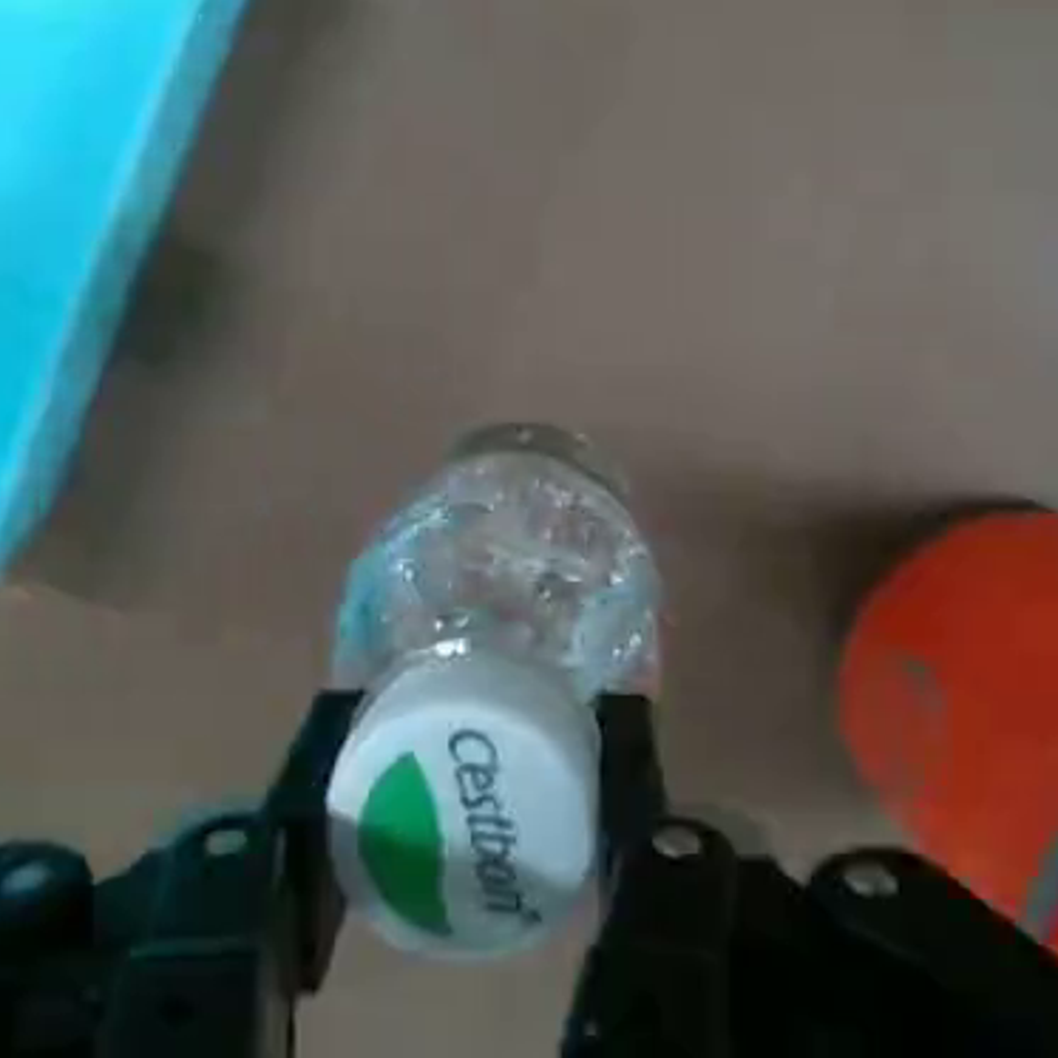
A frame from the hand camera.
Input: Verify: width of the lid at (460, 804) > 5.8 centimetres?
a: Yes
b: No
Output: b
Input: how far away is the lid at (460, 804) from the camera in this shot
a: 18.1 centimetres
b: 8.4 centimetres
c: 26.6 centimetres
d: 12.3 centimetres
Output: d
